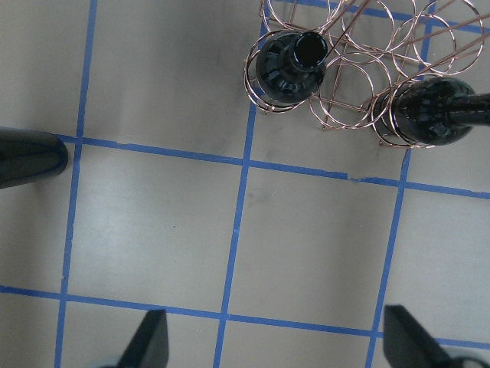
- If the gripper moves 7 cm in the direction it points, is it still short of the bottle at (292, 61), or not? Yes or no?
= yes
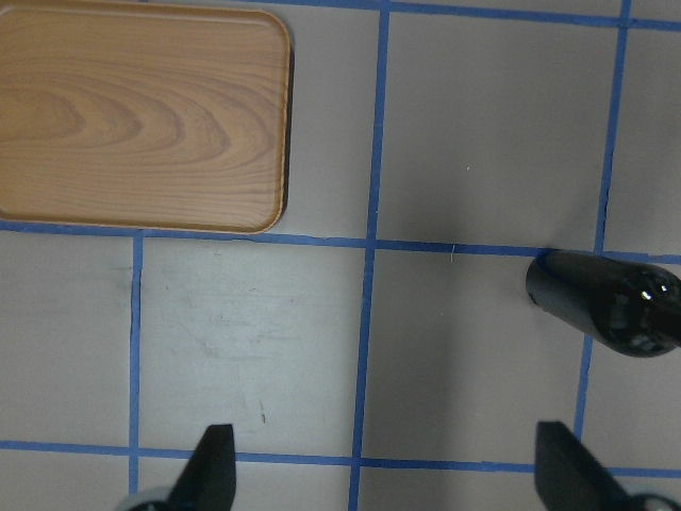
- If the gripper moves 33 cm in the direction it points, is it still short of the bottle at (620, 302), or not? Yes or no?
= no
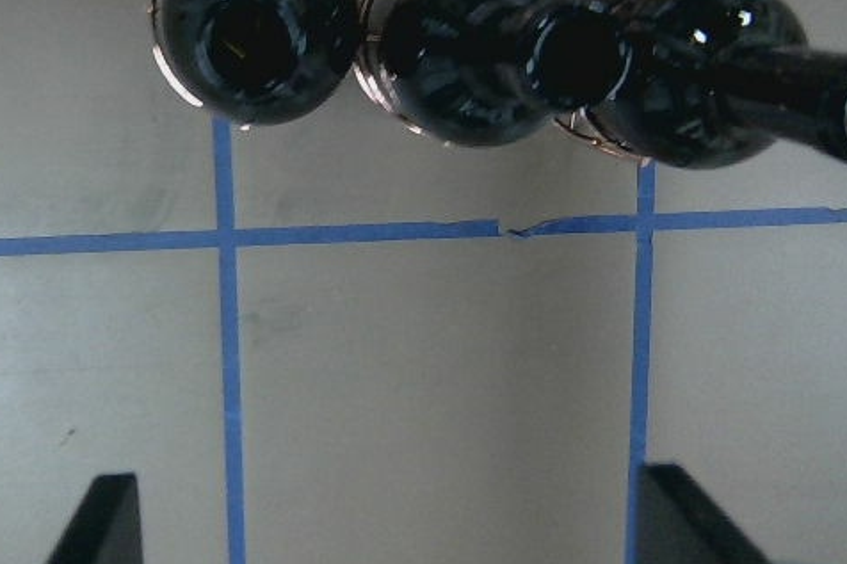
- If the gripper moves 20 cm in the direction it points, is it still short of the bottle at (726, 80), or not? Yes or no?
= no
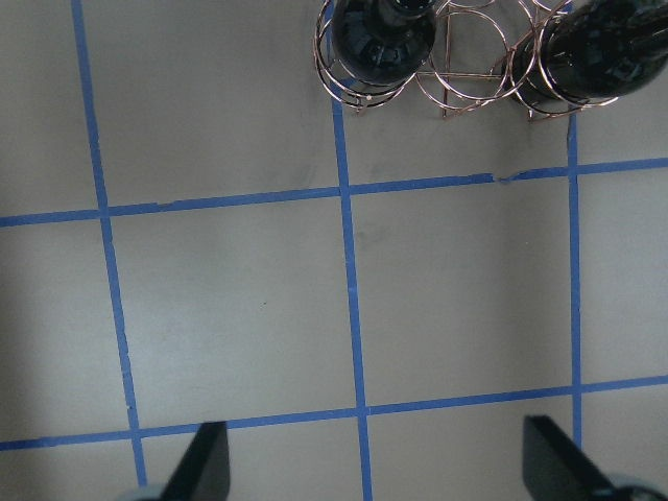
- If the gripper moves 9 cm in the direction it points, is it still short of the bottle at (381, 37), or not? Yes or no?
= yes
